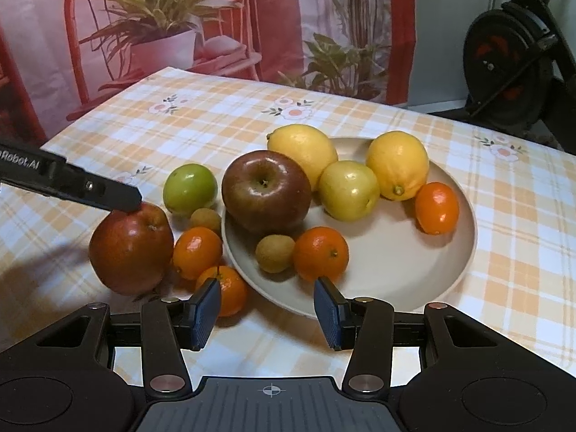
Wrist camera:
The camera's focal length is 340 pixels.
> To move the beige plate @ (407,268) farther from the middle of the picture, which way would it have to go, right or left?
Right
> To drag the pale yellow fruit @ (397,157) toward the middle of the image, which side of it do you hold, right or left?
Left
